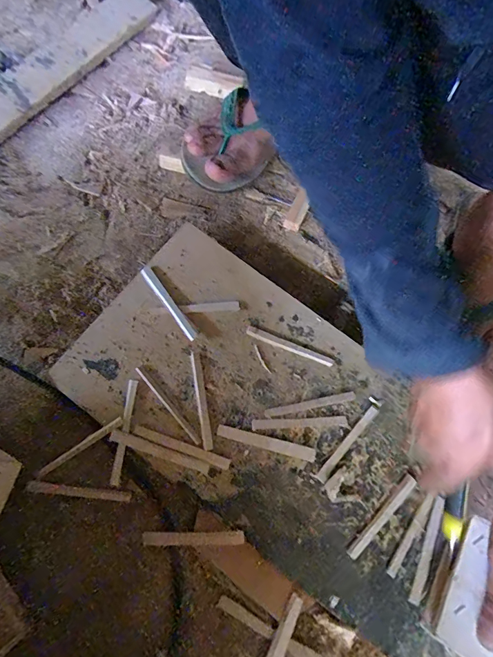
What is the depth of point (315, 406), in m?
0.38
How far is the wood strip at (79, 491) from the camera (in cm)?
35.0
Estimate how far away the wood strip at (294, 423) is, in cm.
37.5
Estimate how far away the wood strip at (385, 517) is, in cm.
35.7
